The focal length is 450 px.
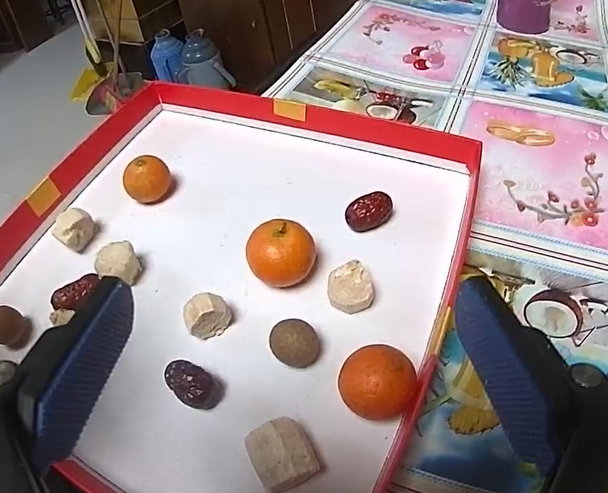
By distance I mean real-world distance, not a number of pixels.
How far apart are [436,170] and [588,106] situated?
6.54 inches

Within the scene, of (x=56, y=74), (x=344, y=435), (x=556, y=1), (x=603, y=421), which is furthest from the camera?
(x=56, y=74)

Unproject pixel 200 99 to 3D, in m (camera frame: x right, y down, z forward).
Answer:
(-0.083, -0.115, 0.336)

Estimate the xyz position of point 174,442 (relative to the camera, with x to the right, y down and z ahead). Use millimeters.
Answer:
(-58, 93, 190)

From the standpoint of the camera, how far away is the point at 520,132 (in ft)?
0.999

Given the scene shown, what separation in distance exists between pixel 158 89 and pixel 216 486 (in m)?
0.301

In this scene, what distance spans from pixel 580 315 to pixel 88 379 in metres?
0.226

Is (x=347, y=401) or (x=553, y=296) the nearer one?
(x=347, y=401)

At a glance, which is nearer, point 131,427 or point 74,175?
point 131,427

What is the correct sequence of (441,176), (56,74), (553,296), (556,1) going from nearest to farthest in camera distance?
(553,296)
(441,176)
(556,1)
(56,74)

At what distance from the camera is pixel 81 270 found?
0.844ft

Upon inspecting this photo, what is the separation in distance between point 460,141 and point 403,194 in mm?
50

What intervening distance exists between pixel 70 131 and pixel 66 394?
220.7 cm

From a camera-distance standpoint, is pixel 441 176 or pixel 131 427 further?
pixel 441 176

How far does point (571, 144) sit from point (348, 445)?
0.260 meters

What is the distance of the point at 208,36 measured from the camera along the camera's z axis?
163.8cm

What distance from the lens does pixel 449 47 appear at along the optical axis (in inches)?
15.75

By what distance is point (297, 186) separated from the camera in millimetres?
287

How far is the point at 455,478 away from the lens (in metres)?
0.171

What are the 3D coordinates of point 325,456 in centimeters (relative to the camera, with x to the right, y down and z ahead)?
(1.0, 9.3, 18.3)

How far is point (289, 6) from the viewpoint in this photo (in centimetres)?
142.9

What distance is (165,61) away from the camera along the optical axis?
5.195ft

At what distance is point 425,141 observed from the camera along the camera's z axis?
0.280 meters
